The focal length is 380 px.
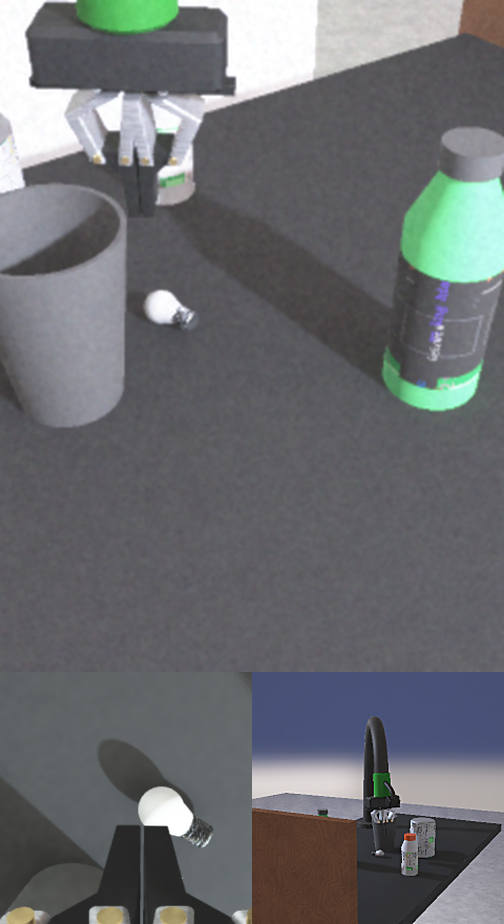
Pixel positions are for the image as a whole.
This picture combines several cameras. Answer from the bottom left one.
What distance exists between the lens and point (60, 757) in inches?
6.88

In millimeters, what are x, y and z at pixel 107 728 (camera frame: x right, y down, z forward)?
(-8, -30, 168)

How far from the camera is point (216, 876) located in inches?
7.60

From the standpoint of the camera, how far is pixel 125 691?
162 mm

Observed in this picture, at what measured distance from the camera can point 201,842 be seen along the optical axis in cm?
16.9

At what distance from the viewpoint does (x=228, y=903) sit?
0.653 ft

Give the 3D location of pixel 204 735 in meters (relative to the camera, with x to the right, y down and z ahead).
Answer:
(0.034, -0.027, 0.166)

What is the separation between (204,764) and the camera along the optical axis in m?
0.17

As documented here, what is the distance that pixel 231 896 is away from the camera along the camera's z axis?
19.7 centimetres

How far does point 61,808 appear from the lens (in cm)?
18.4
